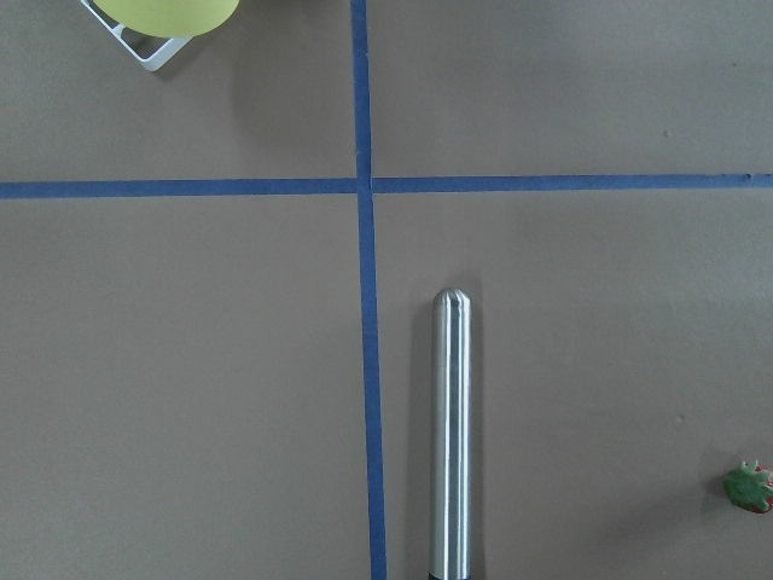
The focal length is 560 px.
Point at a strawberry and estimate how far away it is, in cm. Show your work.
Position in the image: (747, 483)
Edge pixels: (747, 463), (747, 509)
Size in pixels = 509 - 463 = 46 px
Actual size ≈ 2.9 cm
Depth = focal length · actual size / size in pixels = 560 · 2.9 / 46 = 35.3 cm
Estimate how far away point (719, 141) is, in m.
0.38
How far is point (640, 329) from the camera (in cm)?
37.2
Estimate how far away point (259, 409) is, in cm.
34.4
